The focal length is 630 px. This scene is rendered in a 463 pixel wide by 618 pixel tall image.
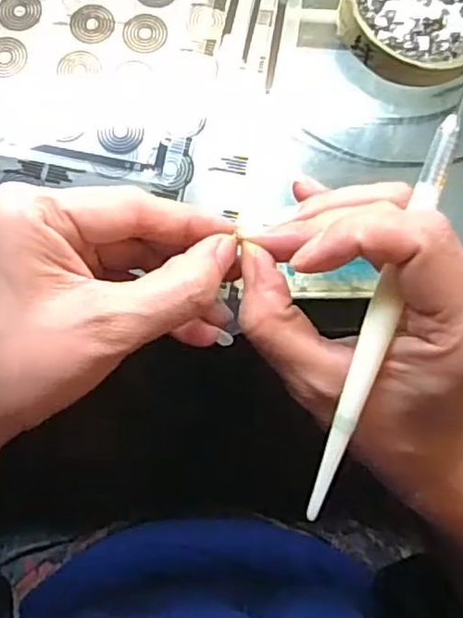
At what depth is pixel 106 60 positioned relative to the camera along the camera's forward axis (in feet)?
1.068

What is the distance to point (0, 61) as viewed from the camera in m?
0.321

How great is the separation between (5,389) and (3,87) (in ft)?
0.637

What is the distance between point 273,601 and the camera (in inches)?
12.43

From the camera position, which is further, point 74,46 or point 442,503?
point 74,46

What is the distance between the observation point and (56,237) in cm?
20.3

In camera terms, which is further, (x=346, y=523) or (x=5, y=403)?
(x=346, y=523)

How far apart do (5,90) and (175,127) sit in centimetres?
9.4

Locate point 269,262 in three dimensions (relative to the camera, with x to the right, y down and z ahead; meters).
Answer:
(0.013, -0.016, 0.222)

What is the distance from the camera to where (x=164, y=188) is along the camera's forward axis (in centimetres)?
31.8

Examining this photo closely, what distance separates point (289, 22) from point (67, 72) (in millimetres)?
126

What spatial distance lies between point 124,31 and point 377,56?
0.448 feet

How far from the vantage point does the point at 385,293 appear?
0.213 meters

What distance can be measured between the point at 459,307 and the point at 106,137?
0.200 metres

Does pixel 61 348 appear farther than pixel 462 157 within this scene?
No

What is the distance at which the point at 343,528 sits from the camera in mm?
504

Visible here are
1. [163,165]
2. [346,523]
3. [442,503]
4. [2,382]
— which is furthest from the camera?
[346,523]

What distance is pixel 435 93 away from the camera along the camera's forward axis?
529mm

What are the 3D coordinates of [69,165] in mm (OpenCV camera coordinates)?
(-84, -75, 318)

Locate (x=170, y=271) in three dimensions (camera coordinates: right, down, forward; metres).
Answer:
(-0.020, -0.013, 0.210)

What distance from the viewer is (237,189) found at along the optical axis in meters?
0.322

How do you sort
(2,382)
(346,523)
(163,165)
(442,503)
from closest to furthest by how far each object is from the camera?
(2,382)
(442,503)
(163,165)
(346,523)

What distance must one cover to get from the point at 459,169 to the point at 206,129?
0.924 ft
